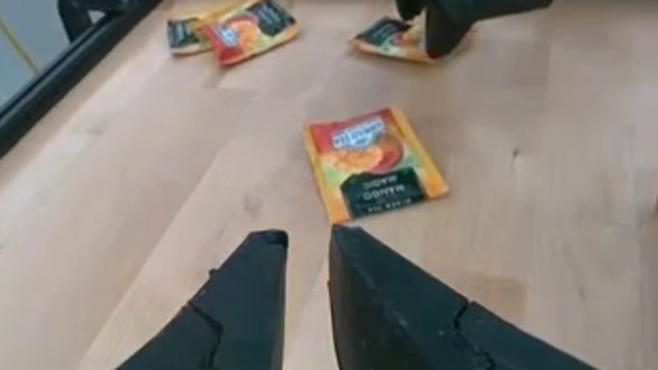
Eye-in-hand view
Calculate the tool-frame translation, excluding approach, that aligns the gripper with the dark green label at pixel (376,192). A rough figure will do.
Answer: Right by 0.06 m; down by 0.09 m.
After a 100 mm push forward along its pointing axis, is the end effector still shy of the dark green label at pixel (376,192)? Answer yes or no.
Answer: Yes.
